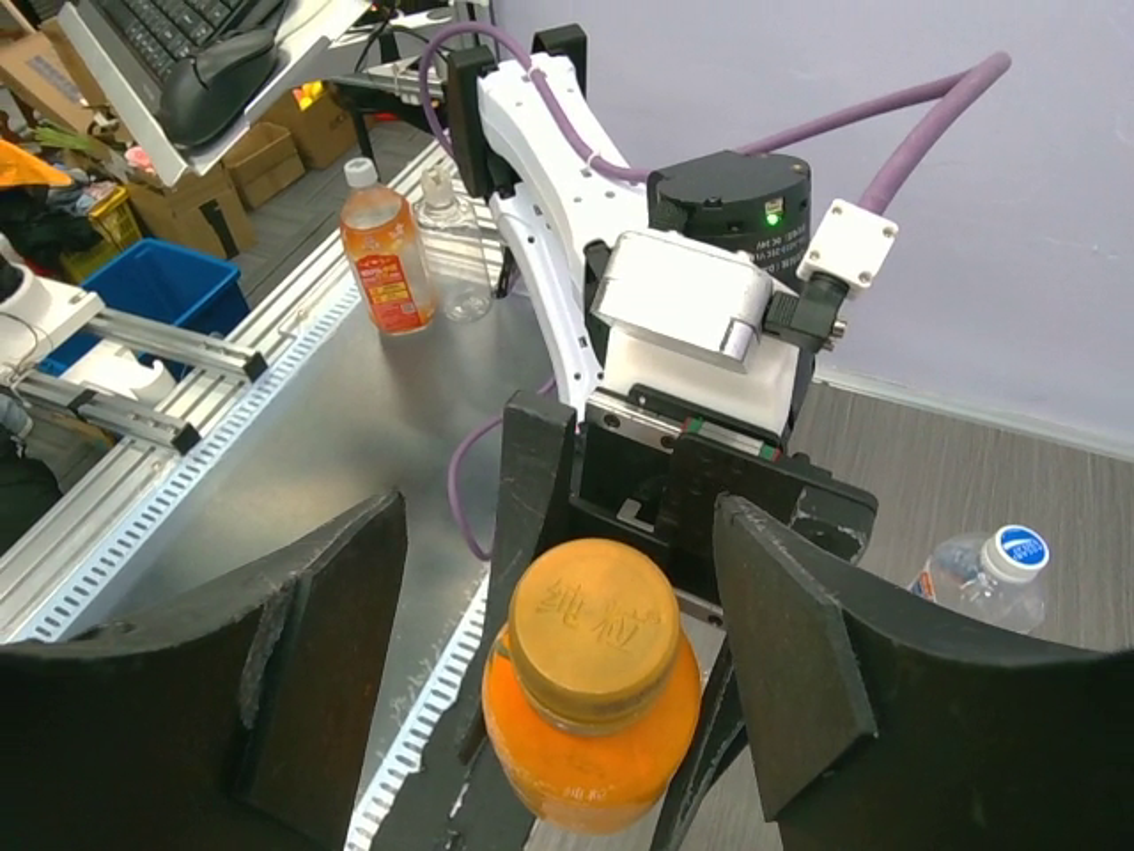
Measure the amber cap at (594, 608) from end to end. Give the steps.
Actual span ~ 4.1 cm
Endpoints: (594, 539), (594, 726)
Span in pixels = 726 - 539 = 187 px
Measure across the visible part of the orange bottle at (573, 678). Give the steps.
Actual span ~ 5.7 cm
Endpoints: (494, 646), (693, 727)
Span in pixels = sqrt((693 - 494)**2 + (727 - 646)**2) = 215 px
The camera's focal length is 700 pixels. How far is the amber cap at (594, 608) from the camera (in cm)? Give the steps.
Distance from the camera = focal length * actual span / span in pixels = 700 * 4.1 / 187 = 15.3 cm
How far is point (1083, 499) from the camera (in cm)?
63.8
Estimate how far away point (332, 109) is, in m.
2.568
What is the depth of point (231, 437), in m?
0.762
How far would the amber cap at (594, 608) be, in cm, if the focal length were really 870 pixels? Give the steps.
Distance from the camera = focal length * actual span / span in pixels = 870 * 4.1 / 187 = 19.1 cm
